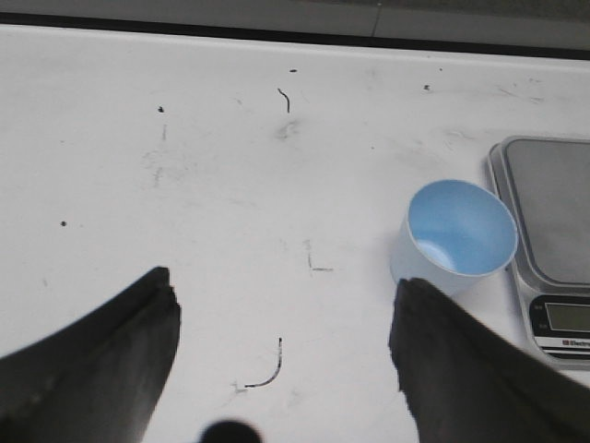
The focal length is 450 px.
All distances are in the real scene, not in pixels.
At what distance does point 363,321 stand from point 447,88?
0.932 feet

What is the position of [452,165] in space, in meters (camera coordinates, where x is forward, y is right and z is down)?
(0.441, 0.152, -0.034)

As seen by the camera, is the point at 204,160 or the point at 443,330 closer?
the point at 443,330

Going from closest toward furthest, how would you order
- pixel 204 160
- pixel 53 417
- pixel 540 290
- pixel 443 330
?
pixel 53 417
pixel 443 330
pixel 540 290
pixel 204 160

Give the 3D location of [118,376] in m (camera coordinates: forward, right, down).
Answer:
(0.081, -0.032, 0.031)

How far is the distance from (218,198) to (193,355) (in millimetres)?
135

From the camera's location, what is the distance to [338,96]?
18.85 inches

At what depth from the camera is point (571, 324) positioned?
344mm

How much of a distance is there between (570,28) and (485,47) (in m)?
0.088

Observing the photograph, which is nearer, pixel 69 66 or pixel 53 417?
pixel 53 417

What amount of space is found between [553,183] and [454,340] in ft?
1.191

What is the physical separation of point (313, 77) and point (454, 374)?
440mm

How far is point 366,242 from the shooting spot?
390 millimetres

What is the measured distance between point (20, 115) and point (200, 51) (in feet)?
0.620

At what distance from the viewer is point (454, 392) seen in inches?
3.30

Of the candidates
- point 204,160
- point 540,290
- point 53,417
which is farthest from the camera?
point 204,160

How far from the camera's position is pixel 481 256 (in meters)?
0.348

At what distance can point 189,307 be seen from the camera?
348 millimetres

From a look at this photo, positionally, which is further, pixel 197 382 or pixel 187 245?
pixel 187 245

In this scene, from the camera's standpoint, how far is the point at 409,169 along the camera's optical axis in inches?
17.14

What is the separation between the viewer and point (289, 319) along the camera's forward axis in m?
0.349

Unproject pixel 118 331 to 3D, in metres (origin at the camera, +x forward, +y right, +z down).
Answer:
(0.083, -0.032, 0.024)

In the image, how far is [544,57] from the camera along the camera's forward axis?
0.541 meters
